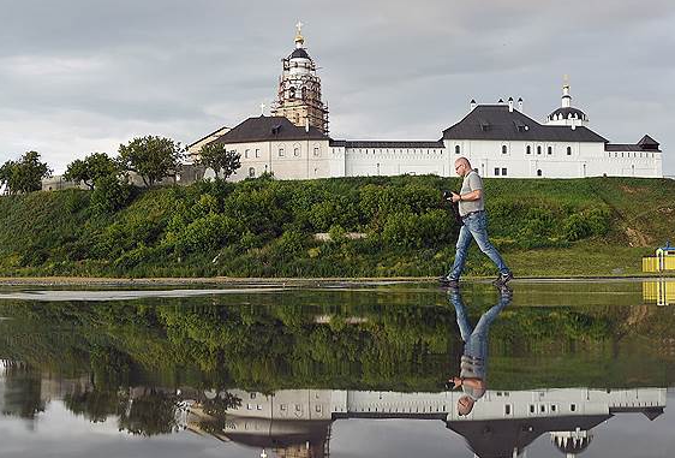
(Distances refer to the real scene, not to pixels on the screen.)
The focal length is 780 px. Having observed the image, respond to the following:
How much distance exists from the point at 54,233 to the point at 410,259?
38.8 m

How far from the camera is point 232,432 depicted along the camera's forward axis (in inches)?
221

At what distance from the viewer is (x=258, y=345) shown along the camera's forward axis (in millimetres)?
11196

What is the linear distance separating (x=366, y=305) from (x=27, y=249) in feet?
203

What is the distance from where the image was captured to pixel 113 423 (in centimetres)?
595

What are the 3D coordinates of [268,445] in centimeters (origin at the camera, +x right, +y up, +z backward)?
(-47, -146, -519)

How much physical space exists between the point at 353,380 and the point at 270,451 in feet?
9.85

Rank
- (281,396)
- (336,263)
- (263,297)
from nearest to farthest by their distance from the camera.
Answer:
(281,396)
(263,297)
(336,263)

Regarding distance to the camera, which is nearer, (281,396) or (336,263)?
(281,396)

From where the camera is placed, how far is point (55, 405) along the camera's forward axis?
6688 millimetres

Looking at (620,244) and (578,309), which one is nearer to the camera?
(578,309)

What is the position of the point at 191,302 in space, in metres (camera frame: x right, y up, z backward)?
(-4.35, -2.18, -23.01)

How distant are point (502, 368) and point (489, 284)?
2731 centimetres

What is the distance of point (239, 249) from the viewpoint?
63.7m

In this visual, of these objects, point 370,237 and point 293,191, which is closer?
point 370,237

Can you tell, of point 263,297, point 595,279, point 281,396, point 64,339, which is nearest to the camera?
point 281,396

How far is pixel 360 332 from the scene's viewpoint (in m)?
13.1

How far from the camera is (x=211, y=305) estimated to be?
822 inches

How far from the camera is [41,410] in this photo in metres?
6.46

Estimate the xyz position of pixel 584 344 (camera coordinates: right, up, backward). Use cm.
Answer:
(337, -158, -1078)

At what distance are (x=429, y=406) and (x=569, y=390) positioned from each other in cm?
144

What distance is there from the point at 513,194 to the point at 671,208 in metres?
14.4

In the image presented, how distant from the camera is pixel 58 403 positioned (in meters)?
6.80
